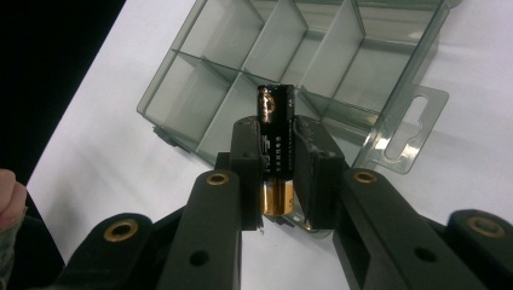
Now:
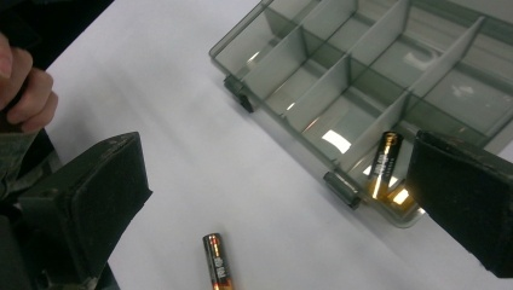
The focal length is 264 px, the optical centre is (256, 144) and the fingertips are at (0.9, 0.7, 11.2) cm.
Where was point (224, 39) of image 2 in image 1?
[147, 93]
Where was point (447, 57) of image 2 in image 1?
[330, 40]
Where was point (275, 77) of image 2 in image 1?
[206, 112]
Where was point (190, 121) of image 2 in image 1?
[146, 175]
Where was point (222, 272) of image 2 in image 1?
out of view
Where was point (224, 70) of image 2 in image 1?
[152, 122]
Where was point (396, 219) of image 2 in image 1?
[309, 231]
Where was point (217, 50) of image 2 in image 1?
[144, 105]
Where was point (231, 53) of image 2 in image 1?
[162, 102]
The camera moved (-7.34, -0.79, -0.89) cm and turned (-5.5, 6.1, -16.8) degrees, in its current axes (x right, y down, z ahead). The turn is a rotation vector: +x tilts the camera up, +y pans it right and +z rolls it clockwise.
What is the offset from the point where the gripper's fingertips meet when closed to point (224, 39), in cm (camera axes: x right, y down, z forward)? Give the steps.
Match in image 1: (147, 93)
Lens distortion: small
With the camera's turn undone = (147, 93) rotated by (5.5, -6.1, 16.8) degrees = (134, 27)
Disparity in x = 134 − 224 = -90 px
Pixels from centre = 134 − 256 = -122 px
Depth = (focal length × move right − pixels from centre × move ahead) / disparity = (264 × (-7.34) − (-122) × (-0.89)) / (-90) = (-1937.76 − 108.58) / (-90) = -2046.34 / (-90) = 22.7 cm
Right of the camera = (x − centre x) × depth / focal length = (224 − 256) × 22.7 / 264 = -2.8 cm
Down from the camera = (y − centre y) × depth / focal length = (39 − 144) × 22.7 / 264 = -9.0 cm
Offset = (right, down, depth) − fingertips = (-2.8, -9.0, 22.7) − (0.9, 0.7, 11.2) = (-3.7, -9.7, 11.5) cm
Between the fingers? no
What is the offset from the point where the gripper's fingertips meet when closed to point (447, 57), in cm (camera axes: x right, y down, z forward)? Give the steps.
Match in image 1: (330, 40)
Lens distortion: small
With the camera's turn undone = (330, 40) rotated by (5.5, -6.1, 16.8) degrees = (334, 36)
Disparity in x = 334 − 447 = -113 px
Pixels from centre = 334 − 256 = 78 px
Depth = (focal length × move right − pixels from centre × move ahead) / disparity = (264 × (-7.34) − 78 × (-0.89)) / (-113) = (-1937.76 − (-69.42)) / (-113) = -1868.34 / (-113) = 16.5 cm
Right of the camera ≈ 12.1 cm
Down from the camera ≈ -5.5 cm
Offset = (right, down, depth) − fingertips = (12.1, -5.5, 16.5) − (0.9, 0.7, 11.2) = (11.2, -6.2, 5.3) cm
Between the fingers? no
